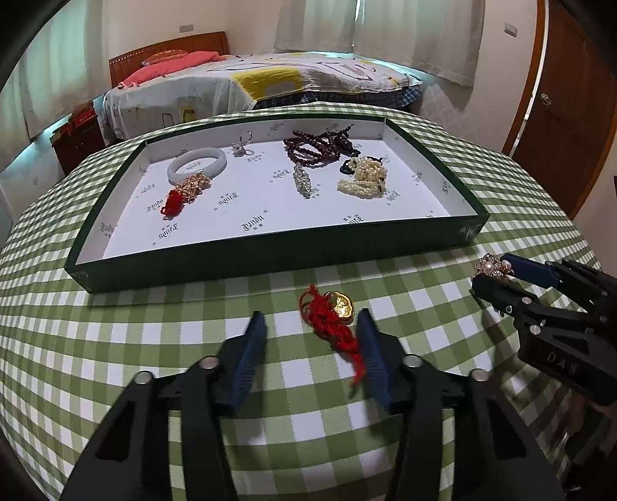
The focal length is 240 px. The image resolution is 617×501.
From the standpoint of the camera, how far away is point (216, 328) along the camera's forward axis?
123 millimetres

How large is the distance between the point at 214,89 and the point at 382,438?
0.67 meters

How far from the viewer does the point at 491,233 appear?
193mm

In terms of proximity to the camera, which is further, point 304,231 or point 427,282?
point 427,282

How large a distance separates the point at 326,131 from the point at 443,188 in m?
0.17

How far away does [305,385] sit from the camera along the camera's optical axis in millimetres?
107

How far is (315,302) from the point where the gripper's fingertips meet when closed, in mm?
10

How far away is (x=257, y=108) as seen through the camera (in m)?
0.48

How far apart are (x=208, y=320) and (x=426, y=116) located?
1834 mm

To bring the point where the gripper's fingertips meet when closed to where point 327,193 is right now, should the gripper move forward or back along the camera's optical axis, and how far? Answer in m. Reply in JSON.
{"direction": "forward", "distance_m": 0.074}

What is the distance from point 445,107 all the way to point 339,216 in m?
1.70

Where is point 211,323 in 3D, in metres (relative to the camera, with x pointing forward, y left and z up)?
(0.125, 0.058, -0.038)

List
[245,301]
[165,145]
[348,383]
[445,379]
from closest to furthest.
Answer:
[445,379]
[348,383]
[245,301]
[165,145]

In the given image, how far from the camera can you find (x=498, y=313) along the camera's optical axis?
13.5 cm

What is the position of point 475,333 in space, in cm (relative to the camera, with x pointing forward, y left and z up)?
(12.6, -11.1, -5.1)

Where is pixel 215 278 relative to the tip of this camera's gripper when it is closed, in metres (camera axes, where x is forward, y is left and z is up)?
(0.012, 0.061, 0.022)

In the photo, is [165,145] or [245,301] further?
[165,145]

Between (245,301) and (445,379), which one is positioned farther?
(245,301)

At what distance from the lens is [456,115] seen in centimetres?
118.2

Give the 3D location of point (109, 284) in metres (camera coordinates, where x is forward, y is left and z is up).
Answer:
(0.122, 0.145, -0.019)

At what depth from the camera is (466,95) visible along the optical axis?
1.04 m

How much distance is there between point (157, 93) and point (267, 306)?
0.96 metres

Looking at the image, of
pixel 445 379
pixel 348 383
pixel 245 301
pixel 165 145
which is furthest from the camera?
pixel 165 145

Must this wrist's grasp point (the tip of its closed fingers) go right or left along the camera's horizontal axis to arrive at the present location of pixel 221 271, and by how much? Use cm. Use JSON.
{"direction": "left", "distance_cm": 5.5}

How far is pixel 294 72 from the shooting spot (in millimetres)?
499

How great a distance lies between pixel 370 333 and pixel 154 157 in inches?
12.57

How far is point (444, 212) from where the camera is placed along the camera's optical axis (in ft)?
0.66
